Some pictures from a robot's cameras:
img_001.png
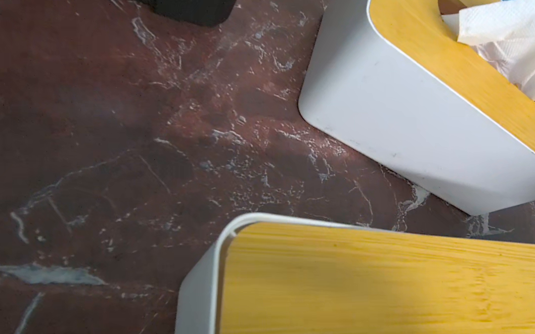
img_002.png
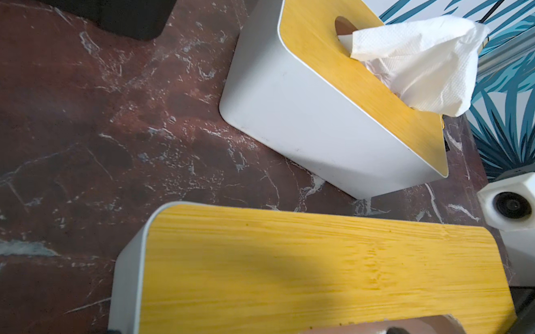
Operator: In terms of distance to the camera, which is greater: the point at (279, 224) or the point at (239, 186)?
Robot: point at (239, 186)
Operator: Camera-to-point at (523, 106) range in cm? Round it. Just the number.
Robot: 68
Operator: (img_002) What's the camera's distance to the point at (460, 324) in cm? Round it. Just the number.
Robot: 14
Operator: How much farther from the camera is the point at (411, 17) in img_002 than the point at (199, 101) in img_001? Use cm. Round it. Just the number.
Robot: 36
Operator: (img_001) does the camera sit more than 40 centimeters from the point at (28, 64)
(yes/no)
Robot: no
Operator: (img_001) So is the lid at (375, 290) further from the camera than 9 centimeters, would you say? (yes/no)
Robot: yes
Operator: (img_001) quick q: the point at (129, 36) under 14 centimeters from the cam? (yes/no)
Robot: no
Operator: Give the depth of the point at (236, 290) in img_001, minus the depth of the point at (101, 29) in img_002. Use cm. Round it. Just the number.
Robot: -10
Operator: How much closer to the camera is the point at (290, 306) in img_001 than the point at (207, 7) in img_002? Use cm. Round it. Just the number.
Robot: 18
